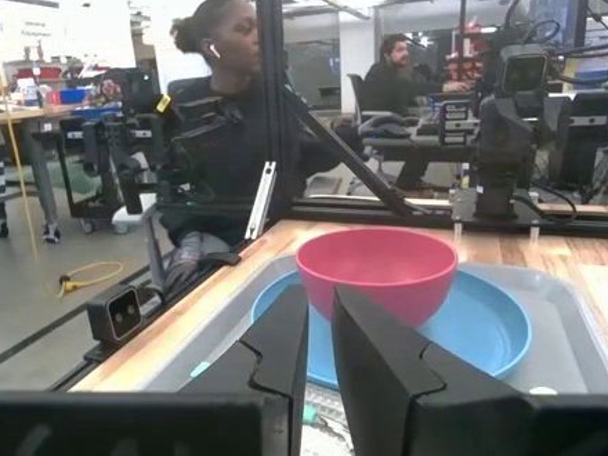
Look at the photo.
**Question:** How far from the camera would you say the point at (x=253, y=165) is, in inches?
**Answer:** roughly 33.2 inches

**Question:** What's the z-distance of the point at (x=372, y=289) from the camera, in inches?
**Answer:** roughly 14.1 inches

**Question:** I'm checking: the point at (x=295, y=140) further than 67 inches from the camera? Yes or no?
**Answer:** no

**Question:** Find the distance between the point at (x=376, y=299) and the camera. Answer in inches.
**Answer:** roughly 14.3 inches

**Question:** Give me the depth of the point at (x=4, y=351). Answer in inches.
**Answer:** roughly 77.8 inches

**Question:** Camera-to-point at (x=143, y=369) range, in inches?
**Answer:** roughly 16.0 inches

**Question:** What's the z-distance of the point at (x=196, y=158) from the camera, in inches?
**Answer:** roughly 33.7 inches

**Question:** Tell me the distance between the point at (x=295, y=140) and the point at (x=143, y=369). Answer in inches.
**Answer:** roughly 20.1 inches

